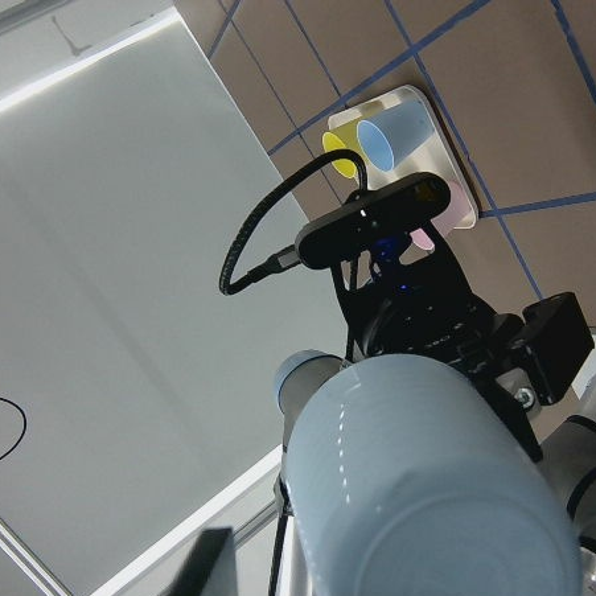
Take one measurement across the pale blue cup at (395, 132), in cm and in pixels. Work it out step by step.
True size ≈ 6.5 cm
Edge pixels: (385, 110), (407, 155)
Size in the image = √((407 − 385)² + (155 − 110)²) = 50 px
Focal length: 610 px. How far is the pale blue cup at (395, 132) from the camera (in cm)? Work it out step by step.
Distance from the camera = focal length × true size ÷ size in the image = 610 × 6.5 ÷ 50 = 79.3 cm
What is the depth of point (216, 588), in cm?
12.8
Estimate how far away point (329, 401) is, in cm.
20.6
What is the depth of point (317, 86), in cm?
104.0
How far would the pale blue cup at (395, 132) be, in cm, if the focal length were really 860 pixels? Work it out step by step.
Distance from the camera = focal length × true size ÷ size in the image = 860 × 6.5 ÷ 50 = 111.8 cm
